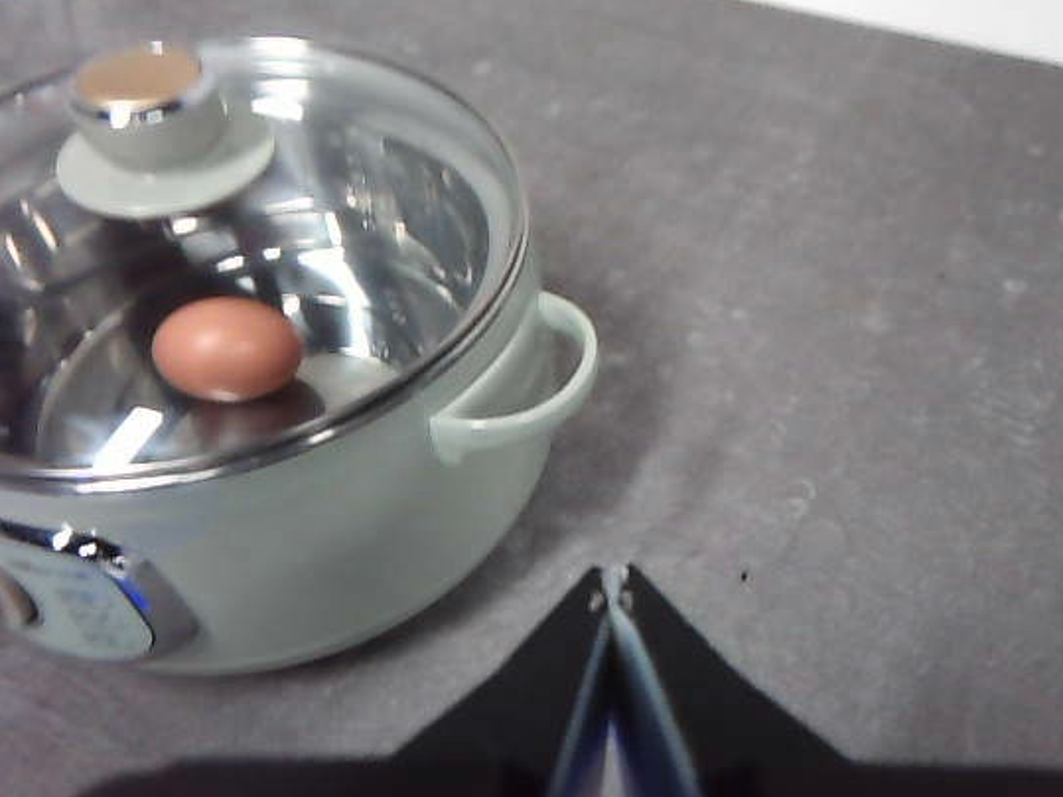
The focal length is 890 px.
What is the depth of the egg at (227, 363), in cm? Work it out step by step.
Real size ~ 4.4 cm
Edges: (227, 296), (227, 403)
Size in the image = 403 - 296 = 107 px
Distance from the camera = focal length * real size / size in the image = 890 * 4.4 / 107 = 36.6 cm
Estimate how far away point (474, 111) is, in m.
0.36
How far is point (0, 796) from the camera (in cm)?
32.4
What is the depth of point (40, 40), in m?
0.70
